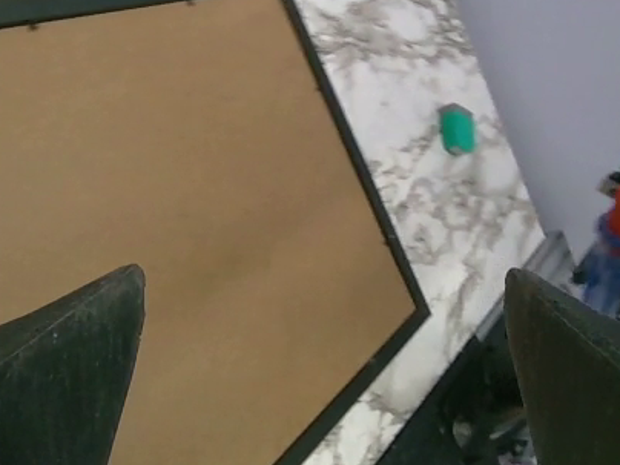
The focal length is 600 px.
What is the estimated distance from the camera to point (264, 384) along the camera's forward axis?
412mm

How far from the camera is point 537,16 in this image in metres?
0.74

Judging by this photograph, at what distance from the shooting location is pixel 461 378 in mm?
589

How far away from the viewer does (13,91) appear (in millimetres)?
330

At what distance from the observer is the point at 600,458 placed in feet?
0.30

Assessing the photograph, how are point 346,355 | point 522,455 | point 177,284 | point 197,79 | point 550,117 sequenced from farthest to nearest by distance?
point 550,117 → point 522,455 → point 346,355 → point 197,79 → point 177,284

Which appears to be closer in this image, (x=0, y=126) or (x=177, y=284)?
(x=0, y=126)

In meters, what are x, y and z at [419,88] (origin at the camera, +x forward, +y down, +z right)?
(0.655, -0.160, 0.122)

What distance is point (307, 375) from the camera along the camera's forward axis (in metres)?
0.44

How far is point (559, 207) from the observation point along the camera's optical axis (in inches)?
32.54

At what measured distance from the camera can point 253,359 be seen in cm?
40.9

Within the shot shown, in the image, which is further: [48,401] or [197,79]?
[197,79]

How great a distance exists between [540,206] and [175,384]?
638 millimetres

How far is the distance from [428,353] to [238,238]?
0.809 ft

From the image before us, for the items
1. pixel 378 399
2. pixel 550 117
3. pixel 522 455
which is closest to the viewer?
pixel 378 399

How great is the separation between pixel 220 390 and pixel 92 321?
10.83 inches

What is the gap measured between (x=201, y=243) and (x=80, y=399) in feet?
0.92

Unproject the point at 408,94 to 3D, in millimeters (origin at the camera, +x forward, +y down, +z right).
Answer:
(636, -148, 107)

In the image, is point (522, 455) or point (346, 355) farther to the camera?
point (522, 455)

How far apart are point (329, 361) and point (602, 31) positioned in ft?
1.77

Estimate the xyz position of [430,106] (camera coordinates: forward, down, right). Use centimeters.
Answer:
(66.5, -14.1, 13.6)

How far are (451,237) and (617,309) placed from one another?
0.36 m

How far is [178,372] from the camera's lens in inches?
14.46
